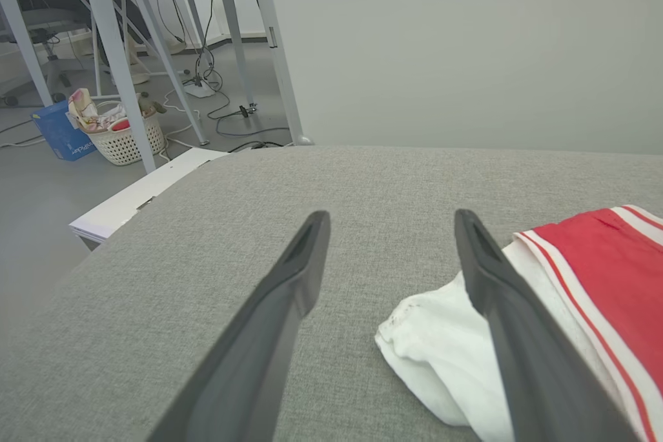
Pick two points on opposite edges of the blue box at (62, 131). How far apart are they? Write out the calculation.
Real size ≈ 20.5 cm
Edge pixels: (48, 107), (78, 158)
Size in the image = √((78 − 48)² + (158 − 107)²) = 59 px
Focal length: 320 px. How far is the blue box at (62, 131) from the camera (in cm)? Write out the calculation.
Depth = focal length × real size / size in the image = 320 × 20.5 / 59 = 111.2 cm
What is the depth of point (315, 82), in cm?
59.6
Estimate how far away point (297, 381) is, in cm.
16.4
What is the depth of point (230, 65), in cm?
215.5
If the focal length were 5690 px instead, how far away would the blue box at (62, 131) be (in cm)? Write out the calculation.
Depth = focal length × real size / size in the image = 5690 × 20.5 / 59 = 1977.0 cm
